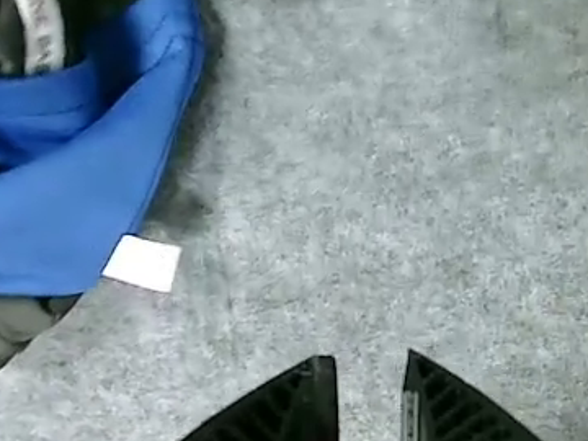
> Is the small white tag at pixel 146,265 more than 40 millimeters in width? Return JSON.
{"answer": false}
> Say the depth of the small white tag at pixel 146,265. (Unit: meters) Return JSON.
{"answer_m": 0.207}
